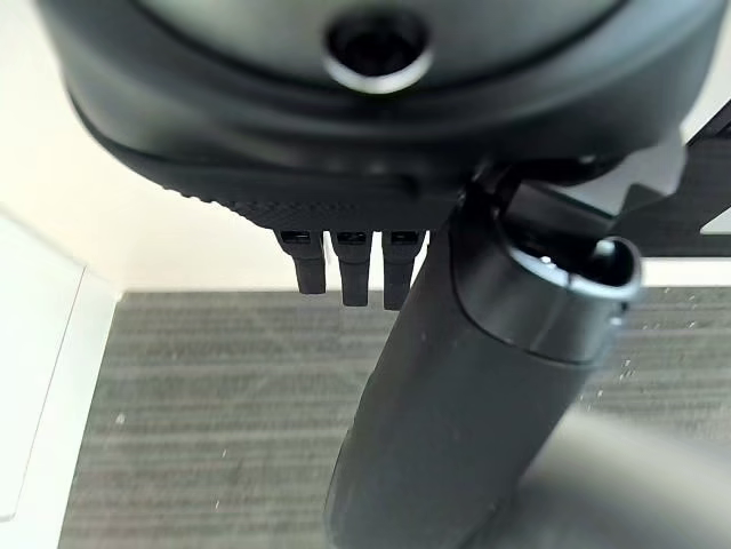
**Question:** Guess how far the spot at (362, 241) is from the lens. Report lengths in centimeters. A rough figure will do. Write numbers in words.
**Answer:** Eleven centimetres.

**Question:** What's the distance to the spot at (266, 42) from the camera position? Report lengths in centimeters. A rough figure will do. Write numbers in words.
**Answer:** Four centimetres.

**Question:** Which lies at a shorter distance from the camera: the spot at (657, 494) or the spot at (171, 182)?
**Answer:** The spot at (171, 182).

**Question:** Along the viewing direction, how far away is the spot at (268, 178)? Report lengths in centimeters. A rough figure will do. Write numbers in words.
**Answer:** Six centimetres.

